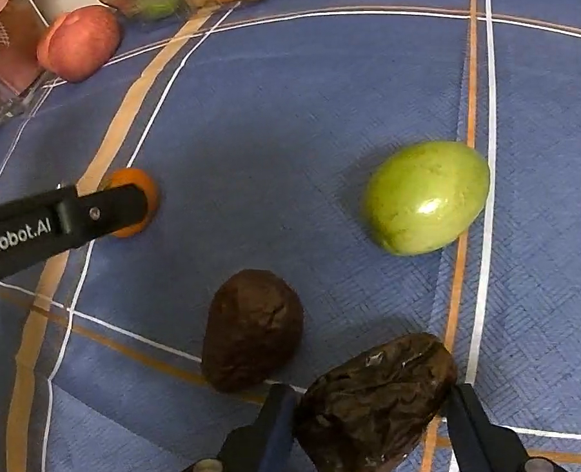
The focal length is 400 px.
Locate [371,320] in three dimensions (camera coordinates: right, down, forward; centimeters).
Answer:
(2.9, 3.0, 13.8)

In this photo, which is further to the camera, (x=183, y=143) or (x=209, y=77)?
(x=209, y=77)

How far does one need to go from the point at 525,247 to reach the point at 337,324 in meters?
0.077

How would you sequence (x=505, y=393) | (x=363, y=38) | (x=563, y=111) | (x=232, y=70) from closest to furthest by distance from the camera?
(x=505, y=393) → (x=563, y=111) → (x=363, y=38) → (x=232, y=70)

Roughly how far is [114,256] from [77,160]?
4.39 inches

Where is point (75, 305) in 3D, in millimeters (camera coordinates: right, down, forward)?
(-121, 33, 195)

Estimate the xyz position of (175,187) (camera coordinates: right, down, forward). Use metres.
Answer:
(-0.061, -0.027, 0.203)

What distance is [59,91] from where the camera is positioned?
0.356 metres

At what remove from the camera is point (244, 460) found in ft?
0.255

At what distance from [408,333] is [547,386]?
0.054 meters

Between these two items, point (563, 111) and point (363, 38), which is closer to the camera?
point (563, 111)

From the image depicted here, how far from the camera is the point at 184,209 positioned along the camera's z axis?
0.193 m

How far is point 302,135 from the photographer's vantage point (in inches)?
7.43

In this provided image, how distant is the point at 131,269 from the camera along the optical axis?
0.189 meters

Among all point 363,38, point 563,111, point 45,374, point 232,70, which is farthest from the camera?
point 232,70

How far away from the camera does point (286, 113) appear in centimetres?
20.0

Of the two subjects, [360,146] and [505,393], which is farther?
[360,146]

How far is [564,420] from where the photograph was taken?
0.097 m

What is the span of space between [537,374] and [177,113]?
9.23 inches

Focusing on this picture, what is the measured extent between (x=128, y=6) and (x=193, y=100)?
183 millimetres

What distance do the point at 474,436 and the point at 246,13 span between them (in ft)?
1.028

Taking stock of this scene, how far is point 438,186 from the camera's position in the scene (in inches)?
4.75

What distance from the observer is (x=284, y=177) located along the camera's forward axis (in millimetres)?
180
